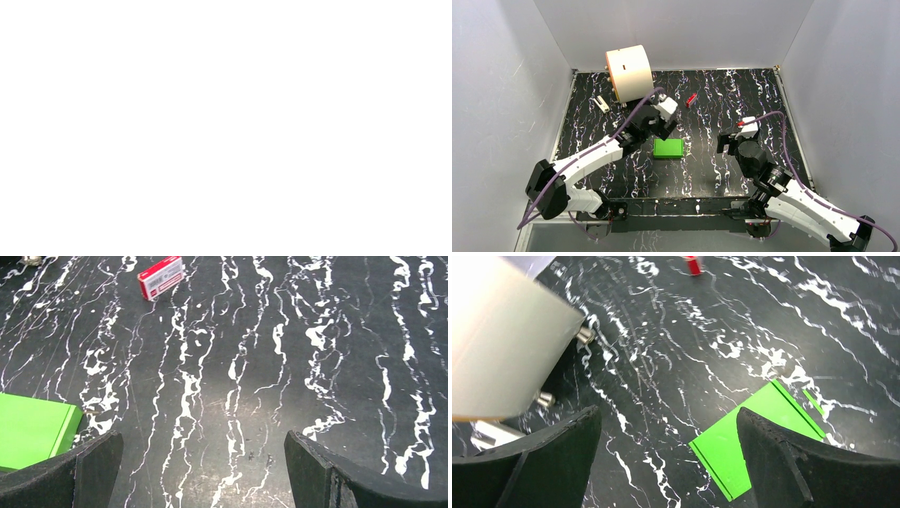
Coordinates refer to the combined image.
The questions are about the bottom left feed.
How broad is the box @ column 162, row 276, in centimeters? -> 3.8cm
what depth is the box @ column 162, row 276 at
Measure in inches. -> 16.4in
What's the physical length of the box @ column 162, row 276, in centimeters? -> 7.1cm
